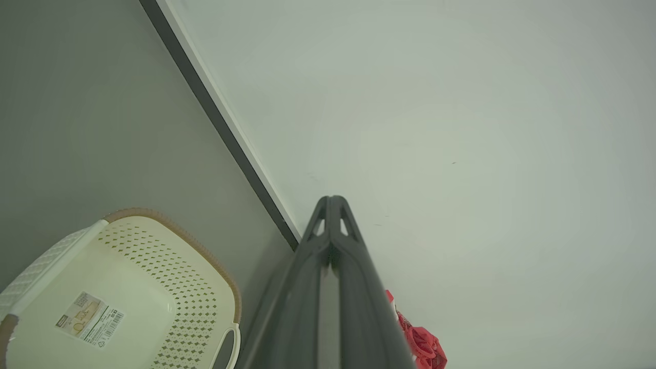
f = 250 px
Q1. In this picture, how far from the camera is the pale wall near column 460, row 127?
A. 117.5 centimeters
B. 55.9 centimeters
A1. B

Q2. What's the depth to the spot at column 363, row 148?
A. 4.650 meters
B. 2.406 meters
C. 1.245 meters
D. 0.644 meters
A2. D

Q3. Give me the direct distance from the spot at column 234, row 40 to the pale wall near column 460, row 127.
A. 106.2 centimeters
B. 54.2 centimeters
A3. B

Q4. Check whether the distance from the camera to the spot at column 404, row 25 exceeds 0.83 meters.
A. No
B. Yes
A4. A

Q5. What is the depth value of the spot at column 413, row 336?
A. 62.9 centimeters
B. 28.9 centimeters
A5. A

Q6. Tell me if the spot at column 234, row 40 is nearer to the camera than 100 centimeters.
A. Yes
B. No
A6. A

